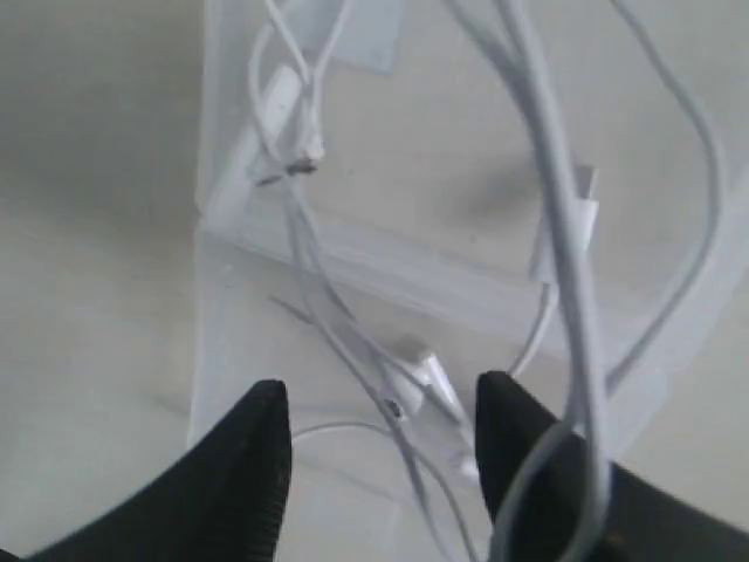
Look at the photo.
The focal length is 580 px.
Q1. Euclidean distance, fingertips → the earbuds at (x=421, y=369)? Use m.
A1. 0.046 metres.

